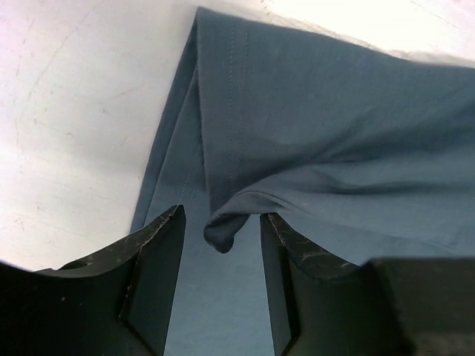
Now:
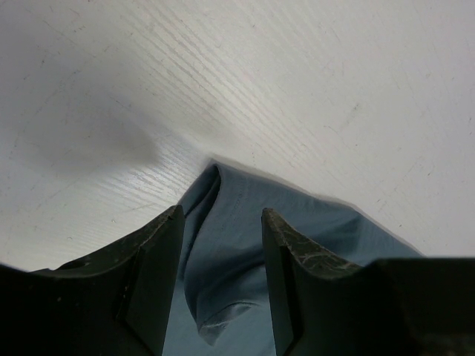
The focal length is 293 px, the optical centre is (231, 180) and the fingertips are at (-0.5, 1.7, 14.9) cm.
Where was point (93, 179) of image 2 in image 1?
[67, 56]
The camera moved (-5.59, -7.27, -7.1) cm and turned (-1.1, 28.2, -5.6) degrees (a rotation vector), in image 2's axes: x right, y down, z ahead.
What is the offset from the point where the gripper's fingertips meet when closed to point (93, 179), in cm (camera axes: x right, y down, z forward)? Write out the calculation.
Match in image 1: (67, 56)
Lens distortion: small
Corrected for the turn = (67, 56) rotated by (1.1, -28.2, 5.6) degrees = (-205, -63)
Shift in x = -205 - 93 = -298 px
Pixels from centre = -205 - 231 = -436 px
Depth = (focal length × move right - pixels from centre × move ahead) / shift = (293 × (-5.59) - (-436) × (-7.1)) / (-298) = (-1637.87 - 3095.6) / (-298) = -4733.47 / (-298) = 15.9 cm
Right of the camera = (x - centre x) × depth / focal length = (93 - 231) × 15.9 / 293 = -7.5 cm
Down from the camera = (y - centre y) × depth / focal length = (179 - 180) × 15.9 / 293 = -0.1 cm
From the fingertips = (right, down, depth) - fingertips = (-7.5, -0.1, 15.9) - (-0.5, 1.7, 14.9) = (-7.0, -1.8, 1.0) cm
Is that point where the fingertips would close? no
